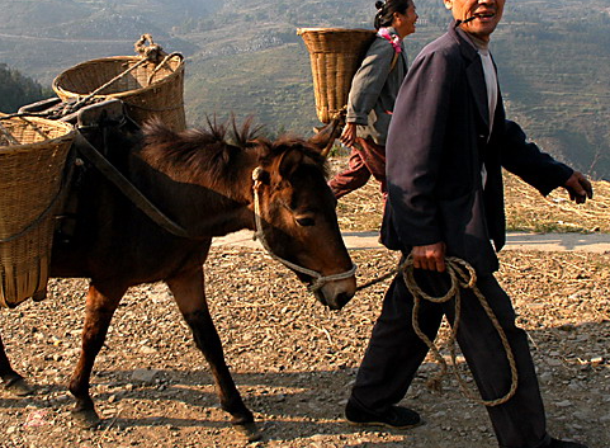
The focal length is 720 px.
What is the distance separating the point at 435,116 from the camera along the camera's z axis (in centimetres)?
334

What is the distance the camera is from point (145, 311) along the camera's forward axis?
5.75m

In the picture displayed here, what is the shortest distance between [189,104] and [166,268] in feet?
166

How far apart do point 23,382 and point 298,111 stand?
45067 mm

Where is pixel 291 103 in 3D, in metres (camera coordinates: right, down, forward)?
(-1.00, -8.65, 51.67)

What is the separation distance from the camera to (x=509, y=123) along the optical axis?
3.97m

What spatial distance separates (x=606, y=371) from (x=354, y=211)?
440cm

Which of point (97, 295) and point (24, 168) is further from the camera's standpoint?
point (97, 295)

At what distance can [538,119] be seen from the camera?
176ft

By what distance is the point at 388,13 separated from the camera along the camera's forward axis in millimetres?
6172

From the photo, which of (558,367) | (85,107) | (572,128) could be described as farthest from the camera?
(572,128)

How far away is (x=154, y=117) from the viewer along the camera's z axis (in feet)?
14.7

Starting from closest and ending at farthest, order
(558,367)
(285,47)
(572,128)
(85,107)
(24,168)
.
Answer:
(24,168)
(85,107)
(558,367)
(572,128)
(285,47)

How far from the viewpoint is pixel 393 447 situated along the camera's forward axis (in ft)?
13.2

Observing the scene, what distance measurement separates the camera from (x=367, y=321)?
18.4ft

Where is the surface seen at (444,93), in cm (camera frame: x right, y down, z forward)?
(64, -60, 334)

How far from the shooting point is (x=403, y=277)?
3.76 meters

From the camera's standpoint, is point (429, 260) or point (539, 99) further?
point (539, 99)

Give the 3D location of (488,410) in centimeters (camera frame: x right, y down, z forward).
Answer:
(92, 93, 376)

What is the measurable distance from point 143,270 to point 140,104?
4.17ft

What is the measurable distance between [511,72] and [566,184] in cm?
6713

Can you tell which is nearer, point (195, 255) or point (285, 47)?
point (195, 255)

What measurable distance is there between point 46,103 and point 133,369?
6.23ft
